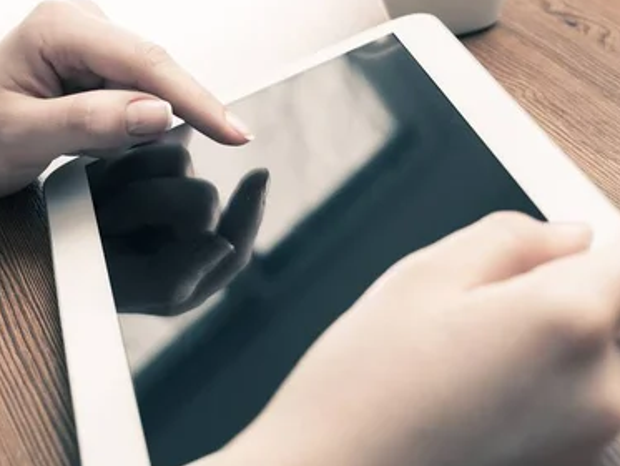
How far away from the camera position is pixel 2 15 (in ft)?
2.10

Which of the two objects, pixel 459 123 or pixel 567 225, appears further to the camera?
pixel 459 123

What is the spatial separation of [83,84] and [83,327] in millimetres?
171

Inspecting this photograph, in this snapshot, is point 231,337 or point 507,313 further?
point 231,337

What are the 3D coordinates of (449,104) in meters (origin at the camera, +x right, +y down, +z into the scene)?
(0.07, -0.06, 0.43)

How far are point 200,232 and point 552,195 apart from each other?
0.52 ft

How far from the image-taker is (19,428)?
0.36 meters

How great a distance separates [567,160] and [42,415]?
0.24 meters

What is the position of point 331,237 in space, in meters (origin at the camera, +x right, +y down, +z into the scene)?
(0.01, 0.00, 0.39)

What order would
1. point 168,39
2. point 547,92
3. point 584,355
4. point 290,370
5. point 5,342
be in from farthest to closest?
point 168,39 → point 547,92 → point 5,342 → point 290,370 → point 584,355

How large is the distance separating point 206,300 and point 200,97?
0.40 ft

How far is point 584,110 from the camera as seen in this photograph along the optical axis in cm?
48

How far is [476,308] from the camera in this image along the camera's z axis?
282mm

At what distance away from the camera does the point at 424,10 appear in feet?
1.75

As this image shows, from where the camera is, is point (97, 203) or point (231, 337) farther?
point (97, 203)

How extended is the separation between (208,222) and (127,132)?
2.7 inches

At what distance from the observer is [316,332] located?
0.35 m

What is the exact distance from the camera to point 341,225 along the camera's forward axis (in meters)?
0.39

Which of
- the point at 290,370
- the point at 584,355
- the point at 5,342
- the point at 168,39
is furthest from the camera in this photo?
the point at 168,39

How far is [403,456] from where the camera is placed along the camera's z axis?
0.27m

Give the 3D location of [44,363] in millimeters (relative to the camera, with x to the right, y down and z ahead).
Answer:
(-117, 58, 384)

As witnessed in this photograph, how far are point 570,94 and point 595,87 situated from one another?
0.01 meters

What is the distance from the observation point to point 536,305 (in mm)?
274
